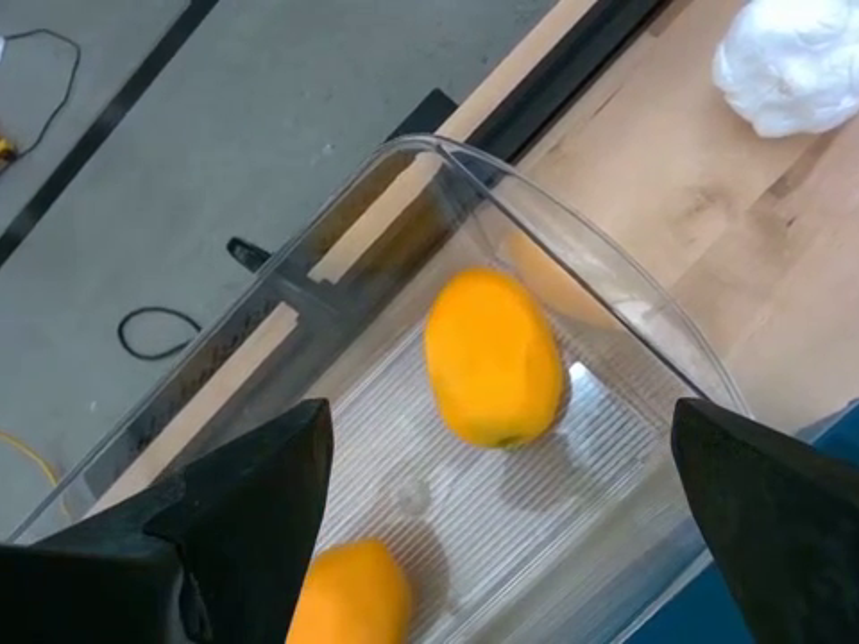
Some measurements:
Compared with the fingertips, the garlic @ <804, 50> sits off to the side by 122 mm to the right.
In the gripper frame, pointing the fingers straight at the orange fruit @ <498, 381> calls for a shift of 8 mm to the right and 38 mm down.
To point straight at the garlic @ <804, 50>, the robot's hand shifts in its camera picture up.
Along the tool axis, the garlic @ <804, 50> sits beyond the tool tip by 142 mm.
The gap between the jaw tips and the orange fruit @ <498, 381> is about 108 mm.
